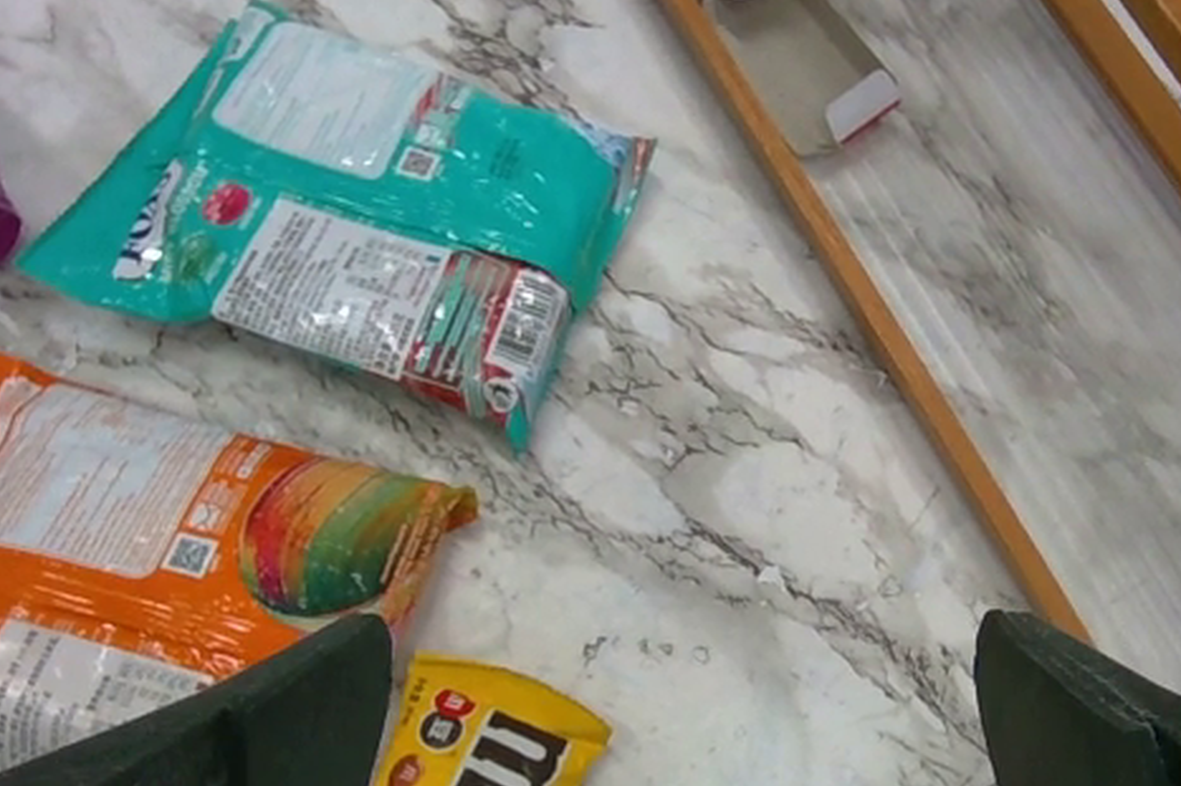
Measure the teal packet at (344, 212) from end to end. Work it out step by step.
Real size ≈ 16.2 cm
Endpoints: (134, 138), (589, 299)
Size in pixels = √((589 - 134)² + (299 - 138)²) = 483 px
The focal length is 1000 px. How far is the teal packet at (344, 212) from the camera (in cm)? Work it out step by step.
Depth = focal length · real size / size in pixels = 1000 · 16.2 / 483 = 33.5 cm
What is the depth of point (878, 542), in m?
0.358
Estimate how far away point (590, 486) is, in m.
0.346
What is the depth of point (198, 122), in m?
0.328
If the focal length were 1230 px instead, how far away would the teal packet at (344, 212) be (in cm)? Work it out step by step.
Depth = focal length · real size / size in pixels = 1230 · 16.2 / 483 = 41.3 cm
